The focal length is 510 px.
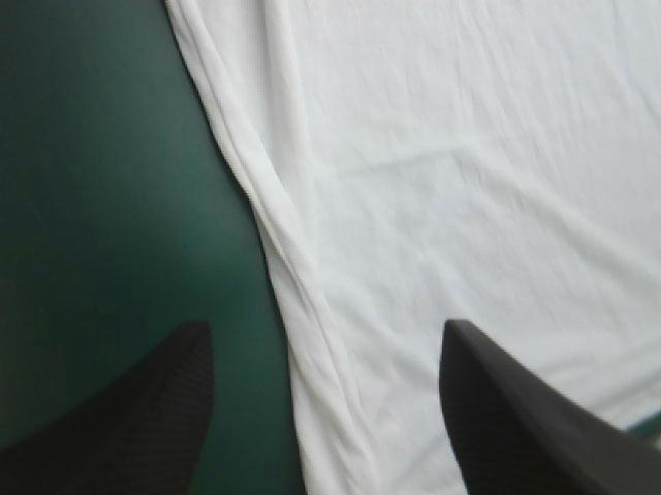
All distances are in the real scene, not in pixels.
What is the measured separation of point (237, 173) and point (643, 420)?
31.0 cm

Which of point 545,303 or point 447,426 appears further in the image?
point 545,303

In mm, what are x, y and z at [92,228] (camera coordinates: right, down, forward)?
(-107, 3, 236)

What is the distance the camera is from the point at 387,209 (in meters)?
0.282

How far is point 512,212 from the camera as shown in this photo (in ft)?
1.012

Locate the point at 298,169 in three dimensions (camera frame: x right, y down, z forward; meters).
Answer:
(-0.014, -0.028, 0.267)

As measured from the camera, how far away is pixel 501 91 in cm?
30.6

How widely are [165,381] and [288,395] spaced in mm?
187

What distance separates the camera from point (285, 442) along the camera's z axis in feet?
0.865

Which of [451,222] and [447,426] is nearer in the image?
[447,426]

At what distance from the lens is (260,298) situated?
260 mm

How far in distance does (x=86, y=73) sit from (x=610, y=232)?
1.040 feet

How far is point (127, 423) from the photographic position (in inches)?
2.96

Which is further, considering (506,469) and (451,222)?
(451,222)

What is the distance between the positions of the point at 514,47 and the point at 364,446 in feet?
0.805

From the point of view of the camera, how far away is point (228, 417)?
0.836 feet

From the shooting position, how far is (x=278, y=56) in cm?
26.3
